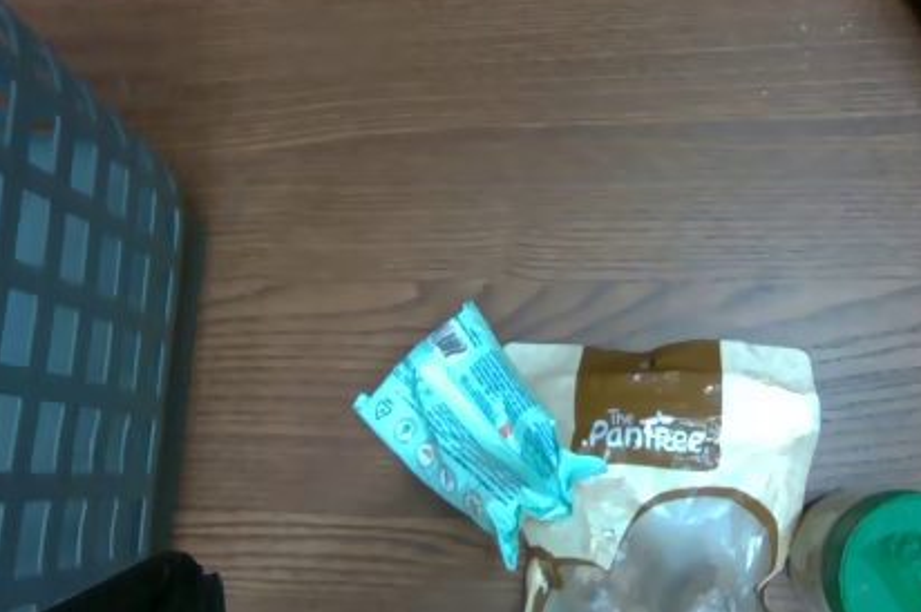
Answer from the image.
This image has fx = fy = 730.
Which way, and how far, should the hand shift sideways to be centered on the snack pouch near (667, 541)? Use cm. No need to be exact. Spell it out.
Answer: Five centimetres right.
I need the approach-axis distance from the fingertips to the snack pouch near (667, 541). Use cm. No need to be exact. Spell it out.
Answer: Nineteen centimetres.
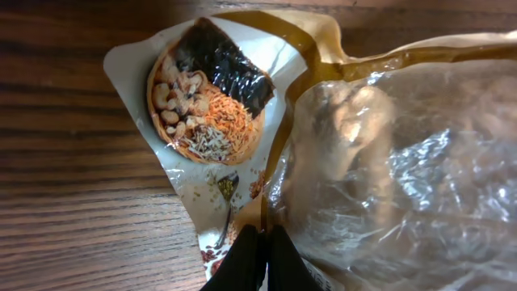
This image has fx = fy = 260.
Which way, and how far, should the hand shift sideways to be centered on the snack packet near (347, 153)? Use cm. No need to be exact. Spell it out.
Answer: Four centimetres right.
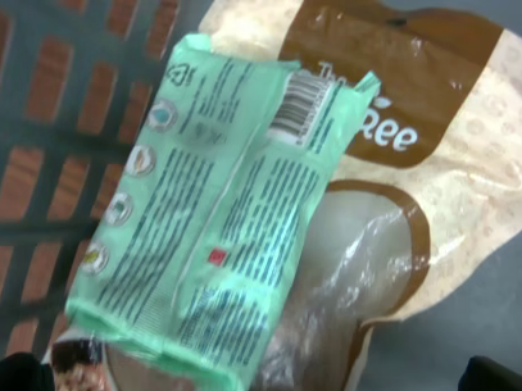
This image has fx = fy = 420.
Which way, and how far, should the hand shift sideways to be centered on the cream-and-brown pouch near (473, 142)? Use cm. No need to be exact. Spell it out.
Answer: Eight centimetres right.
